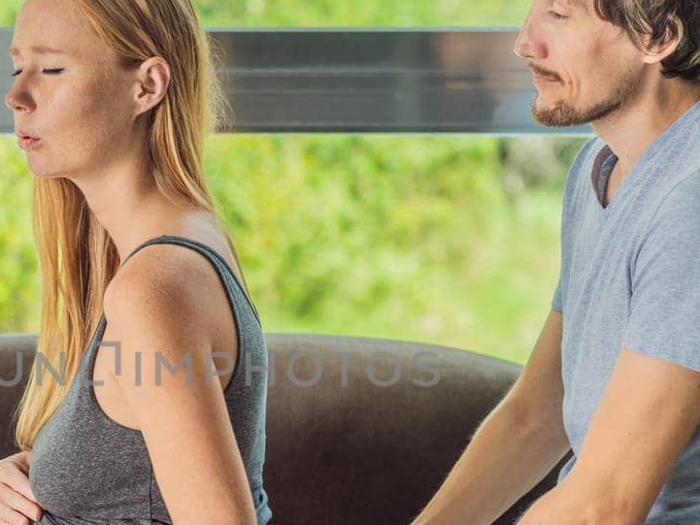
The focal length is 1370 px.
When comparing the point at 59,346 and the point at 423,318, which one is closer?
the point at 59,346

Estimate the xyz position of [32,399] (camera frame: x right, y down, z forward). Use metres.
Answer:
(-0.44, 0.19, 1.85)

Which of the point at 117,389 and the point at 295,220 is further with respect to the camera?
the point at 295,220

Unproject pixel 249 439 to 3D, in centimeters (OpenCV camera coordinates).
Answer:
(-11, 20, 155)

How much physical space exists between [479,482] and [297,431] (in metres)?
0.45

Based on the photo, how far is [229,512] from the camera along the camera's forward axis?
140cm

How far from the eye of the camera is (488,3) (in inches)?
146

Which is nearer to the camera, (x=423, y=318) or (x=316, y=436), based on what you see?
(x=316, y=436)

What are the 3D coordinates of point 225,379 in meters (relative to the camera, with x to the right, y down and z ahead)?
(-0.14, 0.13, 1.48)

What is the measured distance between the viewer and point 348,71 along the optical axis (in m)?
2.62

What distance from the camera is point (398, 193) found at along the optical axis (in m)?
3.84

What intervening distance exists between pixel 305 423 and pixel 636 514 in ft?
2.91

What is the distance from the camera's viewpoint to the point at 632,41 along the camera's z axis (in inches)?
61.3

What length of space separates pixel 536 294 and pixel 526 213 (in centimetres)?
25

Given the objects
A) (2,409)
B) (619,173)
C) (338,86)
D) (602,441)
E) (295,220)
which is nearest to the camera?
(602,441)

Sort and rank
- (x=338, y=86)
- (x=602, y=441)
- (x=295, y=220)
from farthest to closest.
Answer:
(x=295, y=220) > (x=338, y=86) > (x=602, y=441)

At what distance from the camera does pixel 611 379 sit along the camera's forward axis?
1435 millimetres

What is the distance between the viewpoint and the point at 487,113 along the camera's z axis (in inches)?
104

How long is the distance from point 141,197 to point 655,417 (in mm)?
633

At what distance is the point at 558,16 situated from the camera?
160 cm

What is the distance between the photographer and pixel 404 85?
8.64 feet

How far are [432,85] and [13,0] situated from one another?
35.0 inches

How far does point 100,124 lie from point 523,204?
2.48 meters
